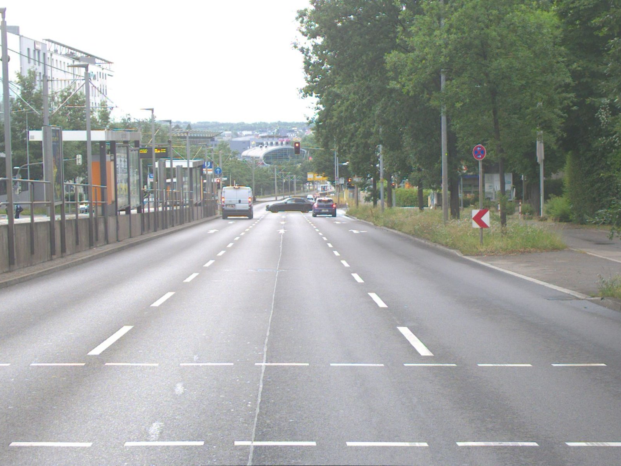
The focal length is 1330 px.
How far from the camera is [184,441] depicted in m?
8.59

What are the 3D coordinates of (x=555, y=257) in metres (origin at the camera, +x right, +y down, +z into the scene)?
(6.26, 0.63, 34.07)

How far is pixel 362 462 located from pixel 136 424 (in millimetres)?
1952

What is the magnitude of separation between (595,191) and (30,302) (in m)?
37.8

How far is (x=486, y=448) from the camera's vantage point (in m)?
8.37

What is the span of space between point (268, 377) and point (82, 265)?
62.3 ft

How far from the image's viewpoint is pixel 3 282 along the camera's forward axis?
22.8 meters

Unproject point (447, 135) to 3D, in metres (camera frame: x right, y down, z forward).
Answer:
(5.10, -3.59, 49.44)

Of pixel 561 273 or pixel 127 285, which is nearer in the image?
pixel 127 285

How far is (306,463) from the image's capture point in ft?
25.9

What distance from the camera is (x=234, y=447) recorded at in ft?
27.5

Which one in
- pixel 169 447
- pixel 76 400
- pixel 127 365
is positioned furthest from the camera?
pixel 127 365

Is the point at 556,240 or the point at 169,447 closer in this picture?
the point at 169,447

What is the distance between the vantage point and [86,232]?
114 feet

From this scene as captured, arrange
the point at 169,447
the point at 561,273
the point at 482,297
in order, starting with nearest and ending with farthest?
the point at 169,447, the point at 482,297, the point at 561,273

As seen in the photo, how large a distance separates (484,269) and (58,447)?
2181 cm

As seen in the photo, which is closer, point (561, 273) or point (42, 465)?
point (42, 465)

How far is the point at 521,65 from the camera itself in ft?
122

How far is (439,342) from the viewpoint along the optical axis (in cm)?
1473

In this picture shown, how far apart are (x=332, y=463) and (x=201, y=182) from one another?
66.9 m

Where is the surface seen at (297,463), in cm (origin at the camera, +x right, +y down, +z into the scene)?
(-8, 135, 787)

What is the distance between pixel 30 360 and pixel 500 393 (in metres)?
4.72

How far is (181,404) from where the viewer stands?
32.9 feet
